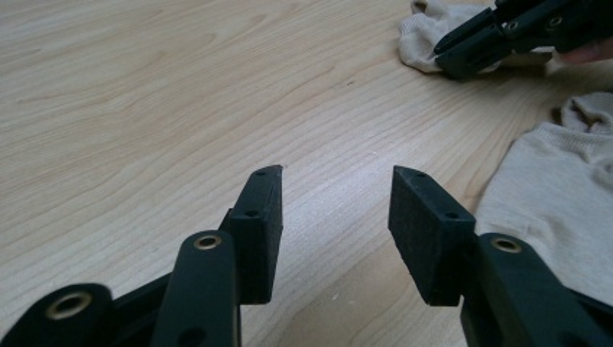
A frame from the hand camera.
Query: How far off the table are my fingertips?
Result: The tips are 0.046 m up.
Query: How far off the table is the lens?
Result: The camera is at 0.143 m.
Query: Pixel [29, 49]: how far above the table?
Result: Its height is 0.000 m.
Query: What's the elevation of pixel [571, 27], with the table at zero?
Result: It's 0.052 m up.
